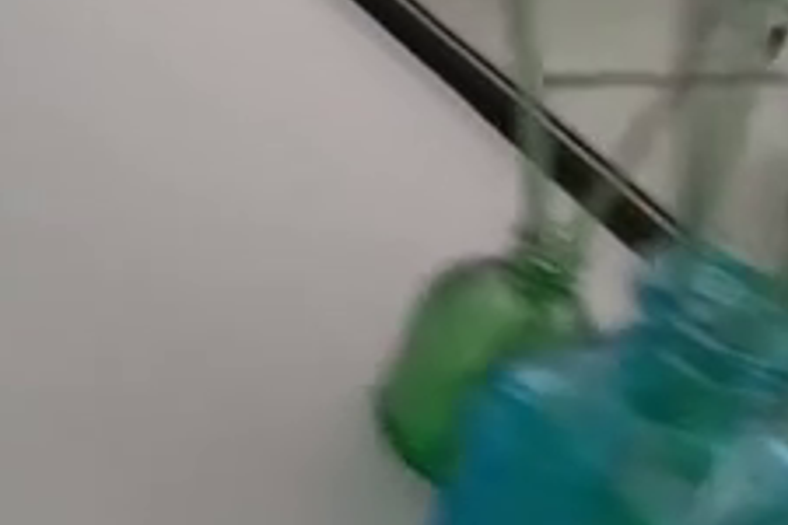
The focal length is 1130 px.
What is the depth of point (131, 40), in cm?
50.7
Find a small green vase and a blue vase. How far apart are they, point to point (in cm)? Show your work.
Small green vase: pixel (495, 309), depth ≈ 34.7 cm
Blue vase: pixel (635, 456), depth ≈ 25.1 cm
Gap in the image plane ≈ 4.8 cm
Depth gap = 34.7 - 25.1 = 9.6 cm
Straight-line distance = sqrt(gap in the image plane^2 + depth gap^2) = sqrt(4.8^2 + 9.6^2) = 10.7 cm
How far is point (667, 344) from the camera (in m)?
0.245
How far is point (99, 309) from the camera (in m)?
0.371
